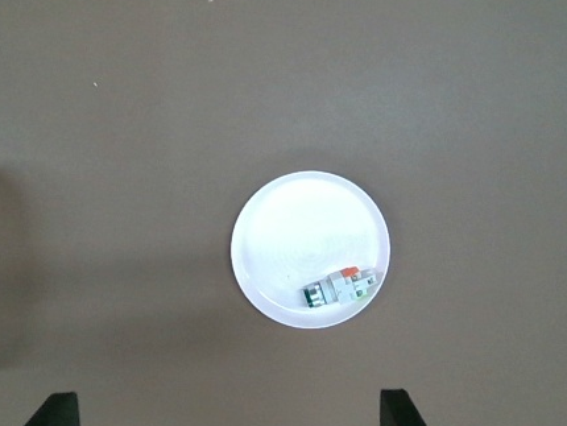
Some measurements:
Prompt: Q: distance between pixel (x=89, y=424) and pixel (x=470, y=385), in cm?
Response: 47 centimetres

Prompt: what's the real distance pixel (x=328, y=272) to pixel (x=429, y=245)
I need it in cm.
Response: 12 centimetres

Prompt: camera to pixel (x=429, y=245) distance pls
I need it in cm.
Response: 61 centimetres

